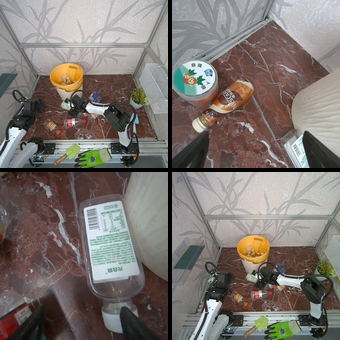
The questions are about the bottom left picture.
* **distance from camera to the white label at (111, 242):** 12.1 centimetres
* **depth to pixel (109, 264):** 11.4 centimetres
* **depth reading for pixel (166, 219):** 7.7 centimetres
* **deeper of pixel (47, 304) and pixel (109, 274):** pixel (47, 304)
